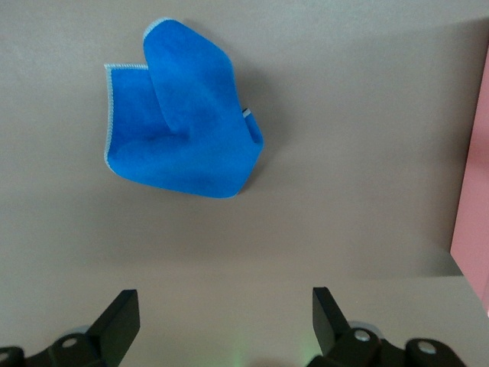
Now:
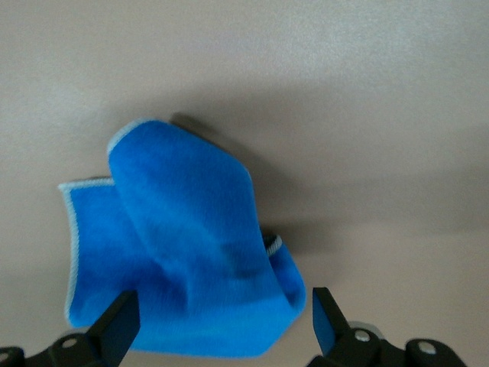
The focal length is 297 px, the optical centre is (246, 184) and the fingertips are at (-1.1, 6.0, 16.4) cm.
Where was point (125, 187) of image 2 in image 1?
[154, 61]
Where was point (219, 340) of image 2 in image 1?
[207, 177]
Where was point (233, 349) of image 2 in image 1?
[215, 187]
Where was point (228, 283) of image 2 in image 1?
[215, 119]
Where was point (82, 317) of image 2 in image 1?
[117, 158]
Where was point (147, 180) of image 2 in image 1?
[168, 55]
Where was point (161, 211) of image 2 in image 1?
[176, 77]
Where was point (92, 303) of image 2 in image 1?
[124, 149]
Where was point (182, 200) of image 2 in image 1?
[190, 68]
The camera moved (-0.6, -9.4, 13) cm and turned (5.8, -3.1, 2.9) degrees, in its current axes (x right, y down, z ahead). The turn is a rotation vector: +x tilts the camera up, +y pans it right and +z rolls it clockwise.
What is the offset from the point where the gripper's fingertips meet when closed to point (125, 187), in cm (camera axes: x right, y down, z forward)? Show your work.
Match in image 1: (154, 61)
Lens distortion: small
Without the rotation = (154, 61) rotated by (-5.8, 3.1, -2.9) degrees = (169, 101)
Parallax in y = 101 - 187 = -86 px
Pixels from centre = 101 - 184 = -83 px
Depth = (focal length · move down - pixels from centre · move ahead) / parallax = (297 · (-9.4) - (-83) · 13) / (-86) = (-2791.8 - (-1079)) / (-86) = -1712.8 / (-86) = 19.9 cm
Right of the camera = (x - centre x) · depth / focal length = (125 - 246) · 19.9 / 297 = -8.1 cm
Down from the camera = (y - centre y) · depth / focal length = (187 - 184) · 19.9 / 297 = 0.2 cm
Offset = (right, down, depth) - fingertips = (-8.1, 0.2, 19.9) - (-1.1, 6.0, 16.4) = (-7.0, -5.8, 3.5) cm
Between the fingers? no
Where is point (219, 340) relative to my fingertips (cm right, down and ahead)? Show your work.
Match in image 1: (207, 177)
Lens distortion: small
Without the rotation = (207, 177) rotated by (-5.8, 3.1, -2.9) degrees = (224, 209)
Parallax in y = 209 - 340 = -131 px
Pixels from centre = 209 - 184 = 25 px
Depth = (focal length · move down - pixels from centre · move ahead) / parallax = (297 · (-9.4) - 25 · 13) / (-131) = (-2791.8 - 325) / (-131) = -3116.8 / (-131) = 23.8 cm
Right of the camera = (x - centre x) · depth / focal length = (219 - 246) · 23.8 / 297 = -2.2 cm
Down from the camera = (y - centre y) · depth / focal length = (340 - 184) · 23.8 / 297 = 12.5 cm
Offset = (right, down, depth) - fingertips = (-2.2, 12.5, 23.8) - (-1.1, 6.0, 16.4) = (-1.1, 6.5, 7.4) cm
Between the fingers? no
